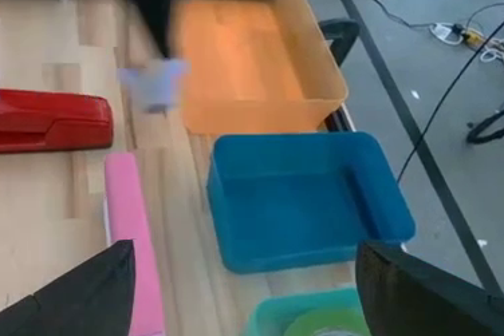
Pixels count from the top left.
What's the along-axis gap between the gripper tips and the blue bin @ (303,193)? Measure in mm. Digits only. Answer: 354
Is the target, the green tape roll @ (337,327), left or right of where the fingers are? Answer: right
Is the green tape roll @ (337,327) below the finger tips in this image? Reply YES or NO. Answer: YES.
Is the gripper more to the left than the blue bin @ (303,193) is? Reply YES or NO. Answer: YES.
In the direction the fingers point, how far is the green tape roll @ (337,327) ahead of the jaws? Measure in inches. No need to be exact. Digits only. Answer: 9
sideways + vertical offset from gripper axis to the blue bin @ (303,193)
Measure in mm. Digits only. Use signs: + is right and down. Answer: 93, 125
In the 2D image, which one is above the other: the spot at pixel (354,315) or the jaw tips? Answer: The jaw tips.
